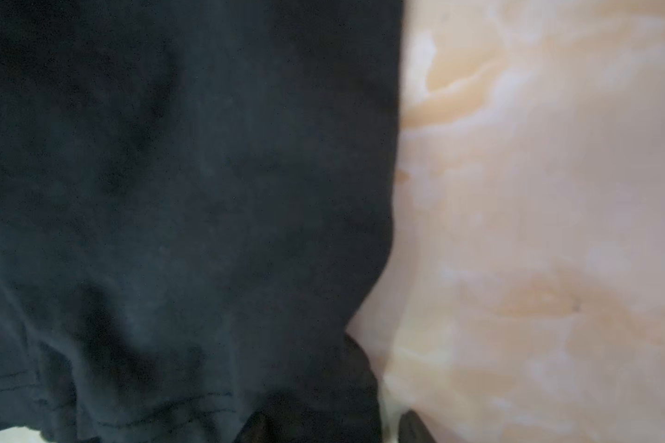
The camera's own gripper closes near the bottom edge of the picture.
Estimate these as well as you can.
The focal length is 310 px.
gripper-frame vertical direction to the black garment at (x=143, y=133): up
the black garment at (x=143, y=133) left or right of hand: left
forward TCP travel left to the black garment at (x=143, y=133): 16 mm
